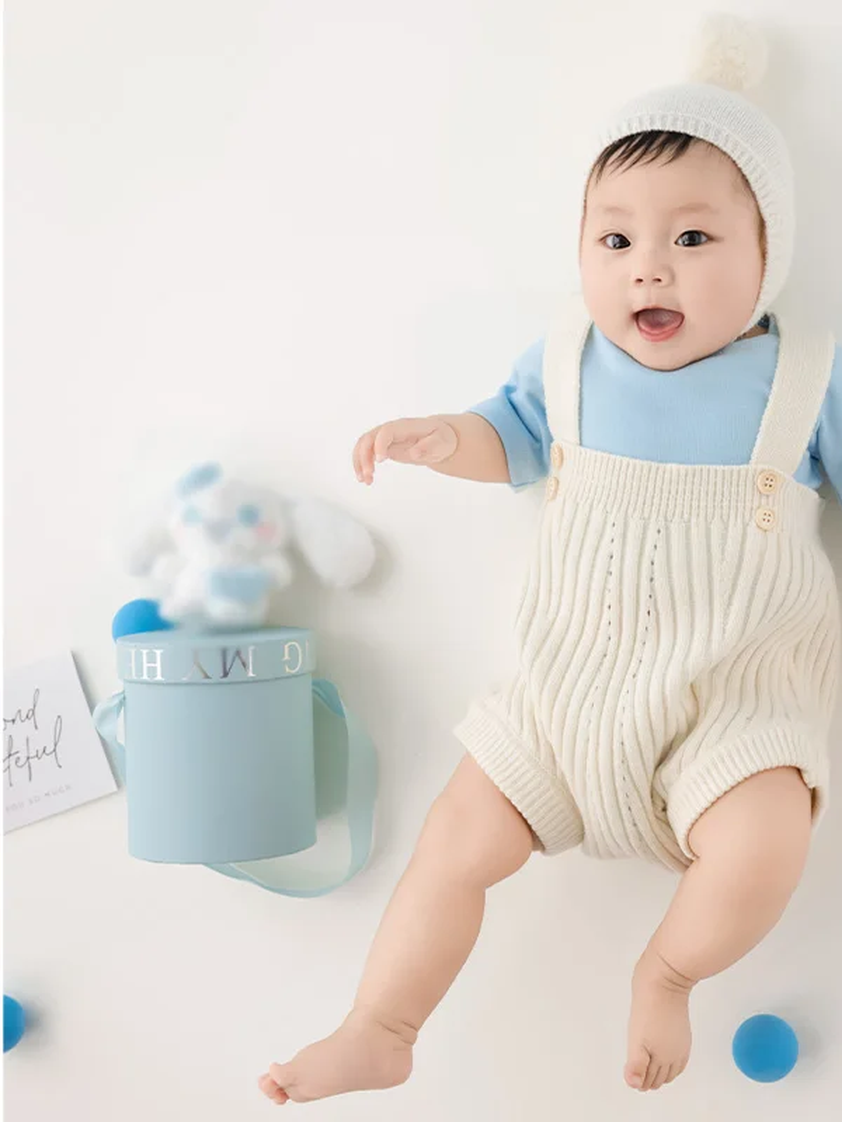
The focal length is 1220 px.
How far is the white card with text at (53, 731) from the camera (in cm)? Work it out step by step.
Edges: (17, 668), (65, 812)
Actual size ≈ 15.9 cm
Size in the image = √((65 - 17)² + (812 - 668)²) = 152 px
Distance = focal length · actual size / size in the image = 1220 · 15.9 / 152 = 127.6 cm
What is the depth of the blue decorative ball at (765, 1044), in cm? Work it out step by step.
Edges: (765, 1013), (765, 1083)
Actual size ≈ 6.2 cm
Size in the image = 1083 - 1013 = 70 px
Distance = focal length · actual size / size in the image = 1220 · 6.2 / 70 = 108.1 cm
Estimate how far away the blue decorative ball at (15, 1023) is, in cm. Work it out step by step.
Edges: (6, 993), (6, 1052)
Actual size ≈ 6.0 cm
Size in the image = 1052 - 993 = 59 px
Distance = focal length · actual size / size in the image = 1220 · 6.0 / 59 = 124.1 cm
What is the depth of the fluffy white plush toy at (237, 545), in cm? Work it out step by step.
Edges: (130, 554), (377, 554)
Actual size ≈ 23.8 cm
Size in the image = 377 - 130 = 247 px
Distance = focal length · actual size / size in the image = 1220 · 23.8 / 247 = 117.6 cm
